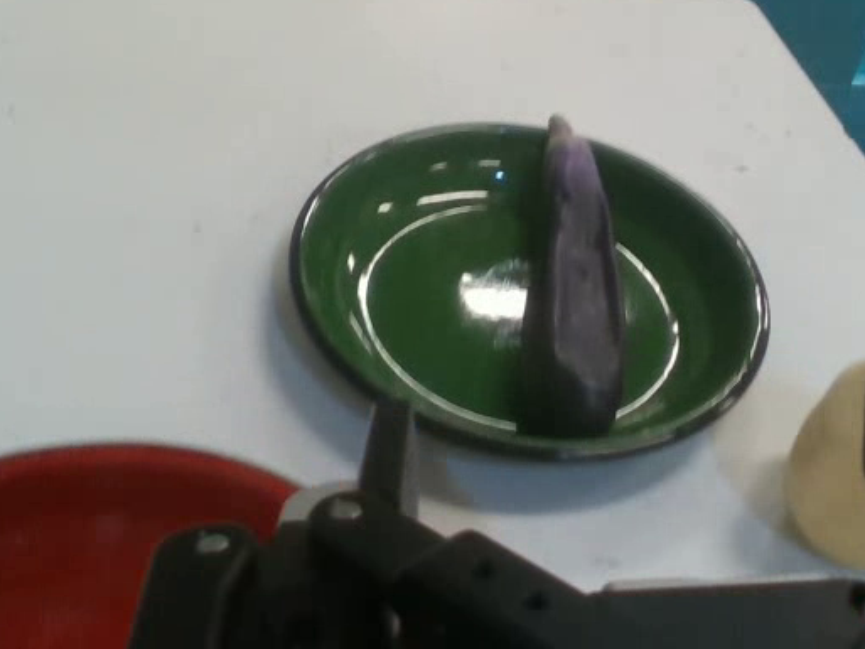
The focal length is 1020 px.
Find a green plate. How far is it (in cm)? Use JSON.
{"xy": [380, 246], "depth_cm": 51.1}
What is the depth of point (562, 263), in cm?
47.2
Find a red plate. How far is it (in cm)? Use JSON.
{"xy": [61, 533], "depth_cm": 36.1}
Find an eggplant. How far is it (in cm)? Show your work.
Location: (575, 280)
Endpoints: (529, 277), (618, 279)
Apparent size = sqrt((618 - 529)^2 + (279 - 277)^2) = 89 px
Actual size: about 4.3 cm
Distance = focal length * actual size / apparent size = 1020 * 4.3 / 89 = 49.3 cm
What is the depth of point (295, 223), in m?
0.48
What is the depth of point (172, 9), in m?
0.67
